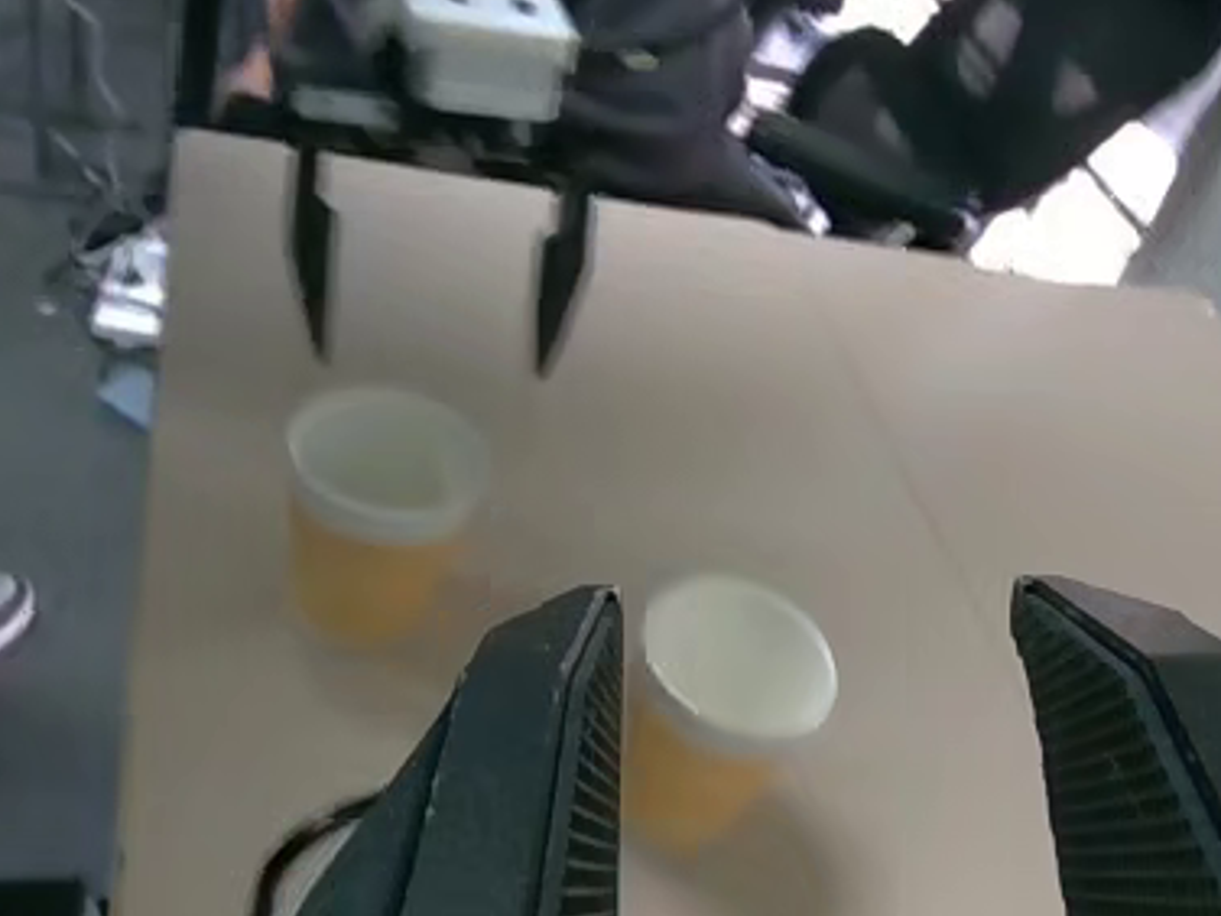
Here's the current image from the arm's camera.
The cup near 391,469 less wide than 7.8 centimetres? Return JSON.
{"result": true}
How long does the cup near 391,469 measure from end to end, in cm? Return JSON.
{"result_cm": 10}
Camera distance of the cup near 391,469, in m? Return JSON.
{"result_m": 0.49}
